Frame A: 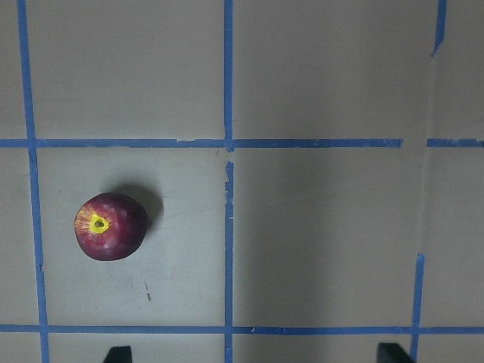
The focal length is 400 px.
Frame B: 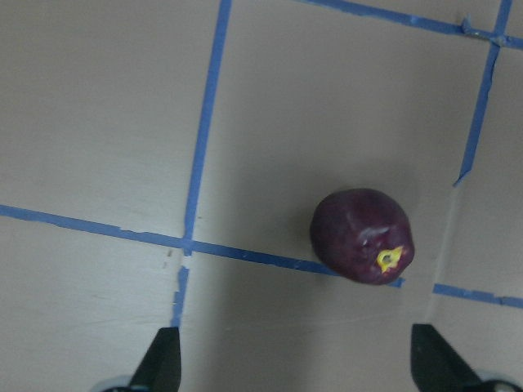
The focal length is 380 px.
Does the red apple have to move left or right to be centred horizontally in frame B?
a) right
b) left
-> b
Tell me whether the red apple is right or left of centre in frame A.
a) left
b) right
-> a
